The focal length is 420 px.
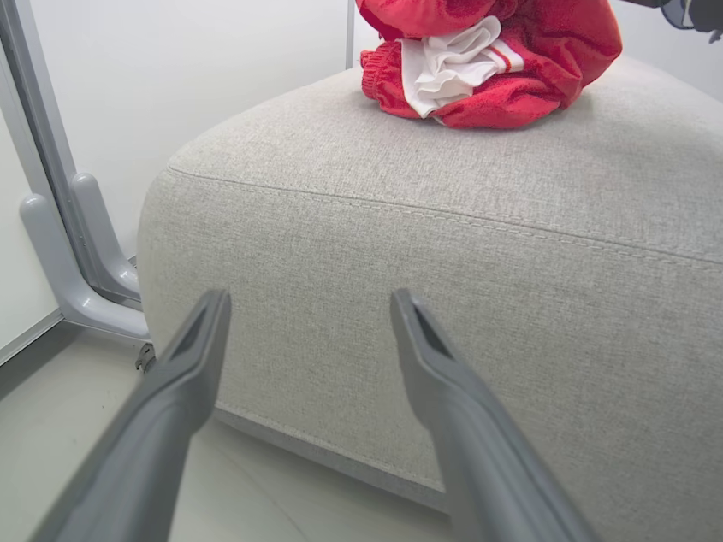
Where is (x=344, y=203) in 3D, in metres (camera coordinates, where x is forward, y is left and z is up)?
(0.273, 0.011, 0.044)

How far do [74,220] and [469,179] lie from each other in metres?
0.56

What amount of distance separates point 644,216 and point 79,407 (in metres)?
0.63

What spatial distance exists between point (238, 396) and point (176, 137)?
537 millimetres

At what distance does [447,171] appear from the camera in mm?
273

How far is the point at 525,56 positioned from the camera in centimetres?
29.7

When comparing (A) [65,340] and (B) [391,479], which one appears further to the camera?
(A) [65,340]

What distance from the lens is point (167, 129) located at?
688 millimetres

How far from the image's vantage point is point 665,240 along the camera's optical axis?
0.758 feet

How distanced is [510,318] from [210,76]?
0.75 metres

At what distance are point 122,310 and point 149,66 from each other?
0.38 m

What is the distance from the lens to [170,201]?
1.054ft

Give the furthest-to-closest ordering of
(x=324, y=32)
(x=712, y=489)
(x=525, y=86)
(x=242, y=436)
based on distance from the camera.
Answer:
1. (x=324, y=32)
2. (x=242, y=436)
3. (x=525, y=86)
4. (x=712, y=489)

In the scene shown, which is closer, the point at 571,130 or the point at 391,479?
the point at 571,130

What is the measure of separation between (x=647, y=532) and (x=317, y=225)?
29.3 cm

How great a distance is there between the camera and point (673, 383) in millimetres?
229

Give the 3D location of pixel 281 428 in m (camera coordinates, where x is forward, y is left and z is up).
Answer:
(0.367, 0.070, -0.141)

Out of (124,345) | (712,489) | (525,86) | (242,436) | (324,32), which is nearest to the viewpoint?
(712,489)

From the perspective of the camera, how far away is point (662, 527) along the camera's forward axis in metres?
0.27

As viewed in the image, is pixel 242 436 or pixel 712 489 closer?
pixel 712 489

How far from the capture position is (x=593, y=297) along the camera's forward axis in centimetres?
23.3

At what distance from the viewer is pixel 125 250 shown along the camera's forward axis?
25.94 inches

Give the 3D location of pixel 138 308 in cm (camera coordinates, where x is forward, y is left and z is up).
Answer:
(61.7, 34.4, -5.8)
